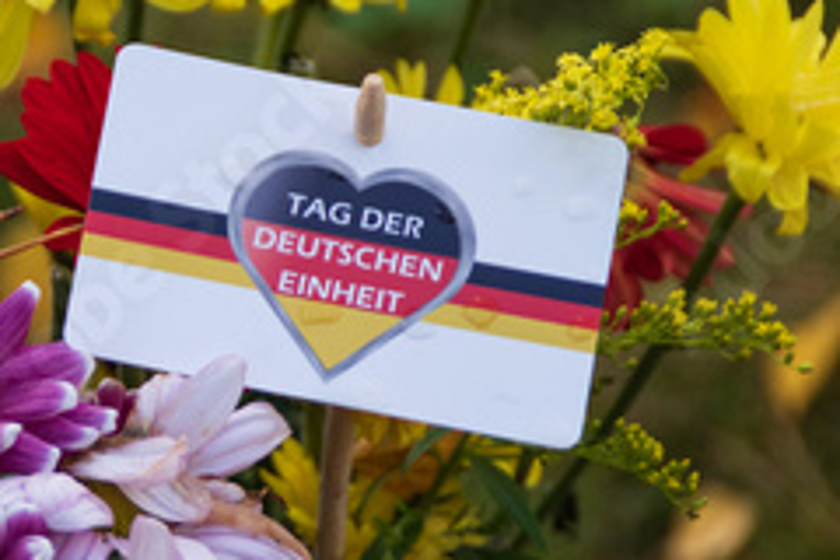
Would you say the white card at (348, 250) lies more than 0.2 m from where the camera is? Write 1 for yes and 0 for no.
1
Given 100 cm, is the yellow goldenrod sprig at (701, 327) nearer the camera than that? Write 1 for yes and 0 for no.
1
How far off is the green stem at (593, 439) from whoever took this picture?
About 51.5 cm
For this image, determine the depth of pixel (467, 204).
About 46.4 cm
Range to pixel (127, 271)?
About 46.0 cm
